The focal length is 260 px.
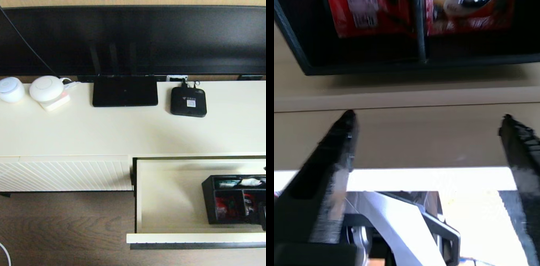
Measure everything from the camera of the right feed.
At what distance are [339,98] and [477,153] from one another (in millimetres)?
98

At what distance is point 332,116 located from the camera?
0.582 ft

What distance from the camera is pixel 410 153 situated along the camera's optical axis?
14.8 cm

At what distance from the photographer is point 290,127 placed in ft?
0.567

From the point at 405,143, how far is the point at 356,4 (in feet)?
0.388

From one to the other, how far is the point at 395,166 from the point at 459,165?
0.035 metres

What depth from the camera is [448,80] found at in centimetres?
17.6

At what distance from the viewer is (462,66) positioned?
6.89 inches

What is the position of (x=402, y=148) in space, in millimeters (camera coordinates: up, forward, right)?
(-9, 151, -3)

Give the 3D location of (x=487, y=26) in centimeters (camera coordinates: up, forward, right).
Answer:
(8.2, 19.8, 6.2)

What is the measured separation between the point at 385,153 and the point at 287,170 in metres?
0.057

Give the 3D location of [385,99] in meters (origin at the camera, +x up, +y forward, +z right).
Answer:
(0.022, 0.172, -0.014)

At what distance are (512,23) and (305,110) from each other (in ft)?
0.549

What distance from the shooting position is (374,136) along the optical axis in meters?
0.160

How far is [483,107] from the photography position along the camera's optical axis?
0.555 ft

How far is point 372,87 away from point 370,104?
0.51 inches

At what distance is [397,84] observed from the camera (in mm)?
179

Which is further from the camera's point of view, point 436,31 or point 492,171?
point 436,31

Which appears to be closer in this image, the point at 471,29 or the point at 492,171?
the point at 492,171

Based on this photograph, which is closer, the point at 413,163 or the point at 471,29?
the point at 413,163

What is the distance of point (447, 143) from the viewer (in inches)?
5.98
